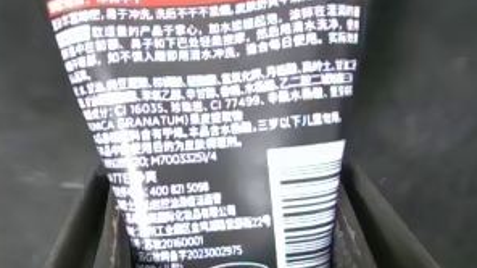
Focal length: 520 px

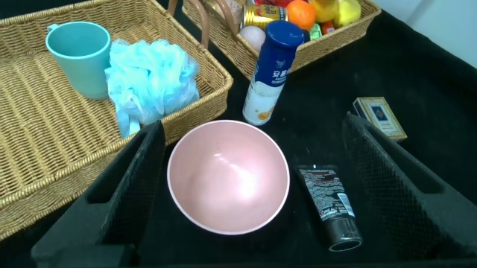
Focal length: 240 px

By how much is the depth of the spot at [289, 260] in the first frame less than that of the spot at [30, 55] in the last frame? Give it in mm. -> 319
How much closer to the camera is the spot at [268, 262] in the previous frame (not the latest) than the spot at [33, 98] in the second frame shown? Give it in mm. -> 279
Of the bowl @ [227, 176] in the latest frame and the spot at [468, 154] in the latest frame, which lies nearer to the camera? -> bowl @ [227, 176] in the latest frame
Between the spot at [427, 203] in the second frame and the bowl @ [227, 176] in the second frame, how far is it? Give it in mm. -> 293
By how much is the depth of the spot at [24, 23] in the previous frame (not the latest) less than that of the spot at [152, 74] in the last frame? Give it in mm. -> 182
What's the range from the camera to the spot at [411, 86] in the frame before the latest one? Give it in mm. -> 145
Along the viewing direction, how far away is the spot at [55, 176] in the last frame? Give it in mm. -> 262
